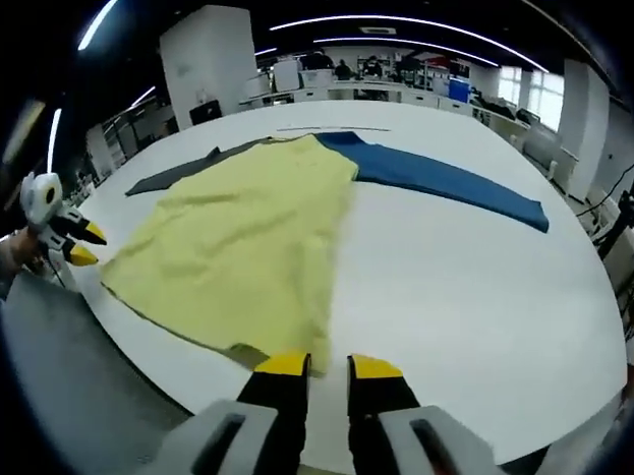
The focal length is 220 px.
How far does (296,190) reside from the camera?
25.6 centimetres

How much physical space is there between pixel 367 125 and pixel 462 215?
1.287ft

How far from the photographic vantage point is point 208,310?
148 mm

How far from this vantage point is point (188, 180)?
344mm

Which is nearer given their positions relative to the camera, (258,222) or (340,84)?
(258,222)

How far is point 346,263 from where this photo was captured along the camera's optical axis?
17.1 centimetres

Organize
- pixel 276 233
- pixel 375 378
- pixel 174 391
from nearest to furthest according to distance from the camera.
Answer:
pixel 375 378 → pixel 174 391 → pixel 276 233

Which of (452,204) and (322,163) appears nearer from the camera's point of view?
(452,204)

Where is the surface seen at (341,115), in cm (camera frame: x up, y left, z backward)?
(39.6, -7.4, -61.1)

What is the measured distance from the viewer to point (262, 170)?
12.63 inches

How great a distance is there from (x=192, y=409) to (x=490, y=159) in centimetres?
59.4

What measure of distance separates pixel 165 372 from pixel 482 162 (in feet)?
1.83

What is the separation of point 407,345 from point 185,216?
298 millimetres

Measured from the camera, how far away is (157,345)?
126 millimetres

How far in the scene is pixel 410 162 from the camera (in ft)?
0.99

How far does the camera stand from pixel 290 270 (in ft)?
0.56

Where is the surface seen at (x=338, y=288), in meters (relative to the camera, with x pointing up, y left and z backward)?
(-0.038, -0.016, -0.155)

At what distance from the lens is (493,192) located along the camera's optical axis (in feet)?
0.76

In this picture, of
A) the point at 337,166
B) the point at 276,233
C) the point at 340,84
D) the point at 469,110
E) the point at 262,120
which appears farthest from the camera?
the point at 340,84

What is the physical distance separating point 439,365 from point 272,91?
9.323ft

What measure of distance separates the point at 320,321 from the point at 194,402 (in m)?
0.11

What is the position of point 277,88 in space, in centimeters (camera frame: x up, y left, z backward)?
(175.2, 47.6, -205.0)

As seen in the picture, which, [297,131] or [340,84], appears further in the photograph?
[340,84]
